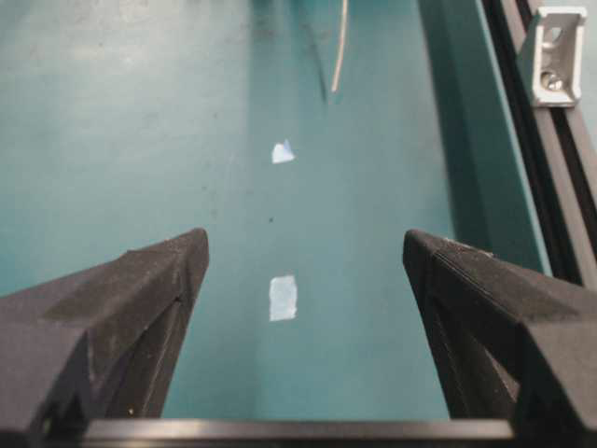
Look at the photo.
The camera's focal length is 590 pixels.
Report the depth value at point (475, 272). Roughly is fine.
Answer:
0.12 meters
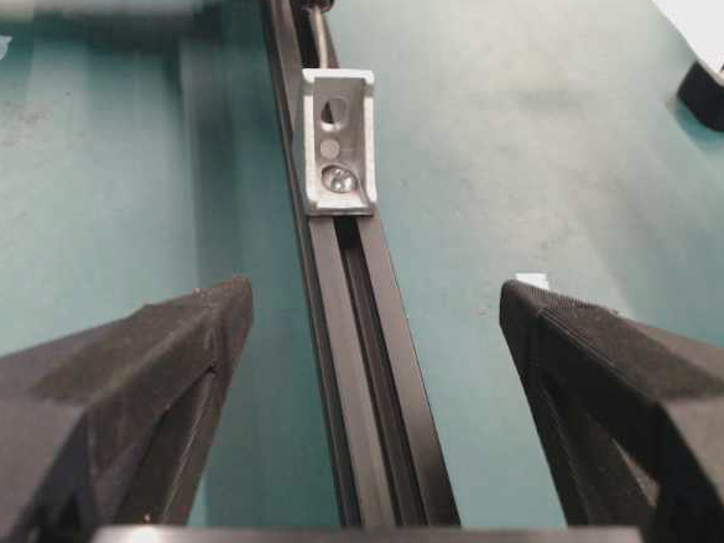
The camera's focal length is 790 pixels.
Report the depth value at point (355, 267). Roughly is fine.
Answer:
0.20 meters
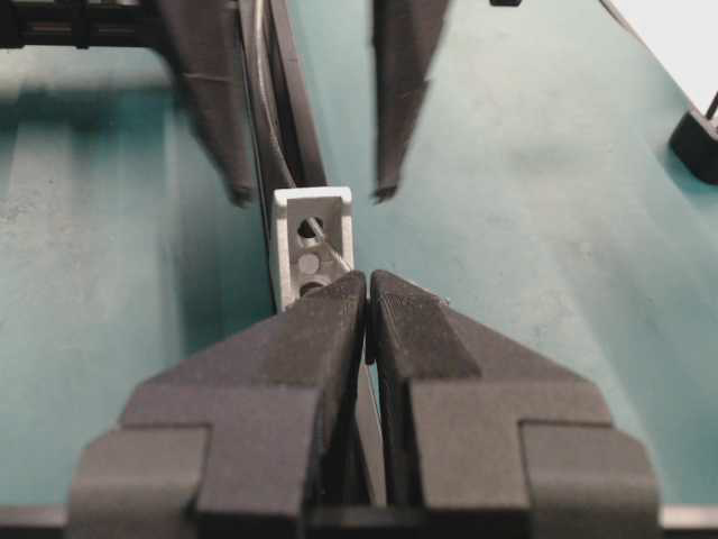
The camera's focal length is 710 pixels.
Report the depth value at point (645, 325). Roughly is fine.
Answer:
0.25 meters
